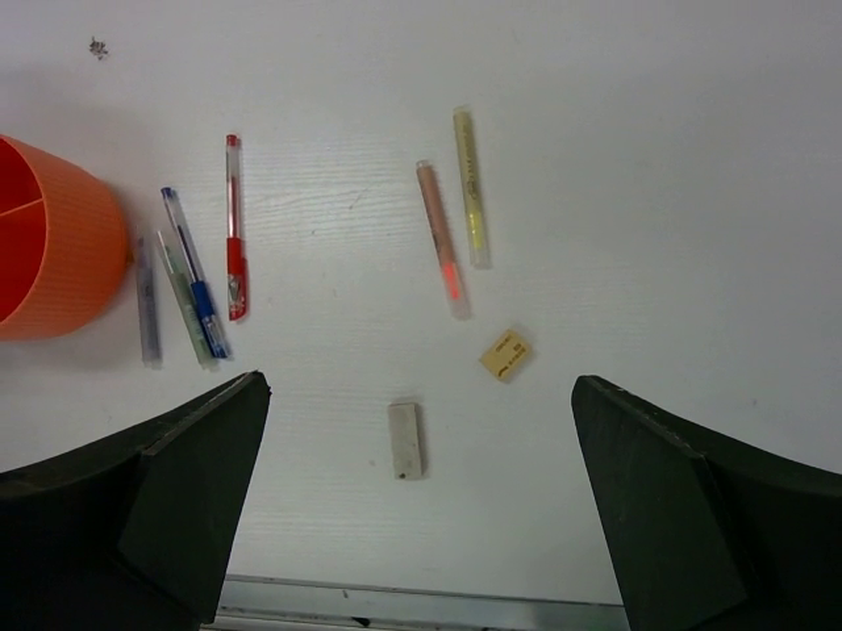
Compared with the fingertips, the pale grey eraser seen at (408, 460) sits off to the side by 6 millimeters to the left.
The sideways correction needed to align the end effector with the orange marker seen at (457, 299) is 28 millimeters to the right.
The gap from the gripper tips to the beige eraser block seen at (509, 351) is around 224 millimeters.
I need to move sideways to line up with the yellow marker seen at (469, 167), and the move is 36 millimeters to the right.
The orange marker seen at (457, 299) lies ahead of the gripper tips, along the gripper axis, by 176 millimeters.
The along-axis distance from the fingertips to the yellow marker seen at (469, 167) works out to 246 millimeters.
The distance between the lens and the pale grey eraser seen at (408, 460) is 373 millimeters.
